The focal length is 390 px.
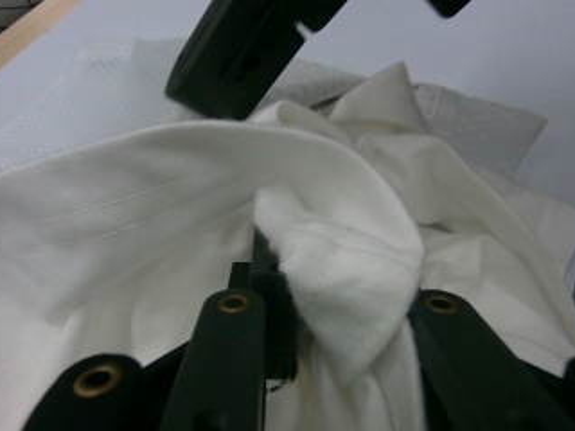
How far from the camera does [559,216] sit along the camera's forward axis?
22.8 centimetres

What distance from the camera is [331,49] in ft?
1.071

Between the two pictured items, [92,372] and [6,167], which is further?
[6,167]

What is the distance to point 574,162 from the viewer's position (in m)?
0.243

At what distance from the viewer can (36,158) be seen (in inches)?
11.79

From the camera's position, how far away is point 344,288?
0.259 feet

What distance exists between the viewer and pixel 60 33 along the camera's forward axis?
388 mm

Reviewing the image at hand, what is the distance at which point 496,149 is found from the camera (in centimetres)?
25.3

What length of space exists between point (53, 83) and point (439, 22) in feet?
1.122

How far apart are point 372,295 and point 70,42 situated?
0.422 meters

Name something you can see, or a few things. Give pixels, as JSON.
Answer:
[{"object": "garment", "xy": [351, 261]}]

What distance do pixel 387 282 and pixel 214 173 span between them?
58 millimetres

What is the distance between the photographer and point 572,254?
0.215 metres

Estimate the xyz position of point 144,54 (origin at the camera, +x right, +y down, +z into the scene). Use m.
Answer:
(-0.130, -0.147, 0.353)

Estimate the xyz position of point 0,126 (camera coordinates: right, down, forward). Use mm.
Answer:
(-243, -75, 324)

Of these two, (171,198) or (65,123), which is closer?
(171,198)

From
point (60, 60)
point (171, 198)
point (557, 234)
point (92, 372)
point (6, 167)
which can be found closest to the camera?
point (92, 372)

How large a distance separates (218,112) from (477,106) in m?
0.203
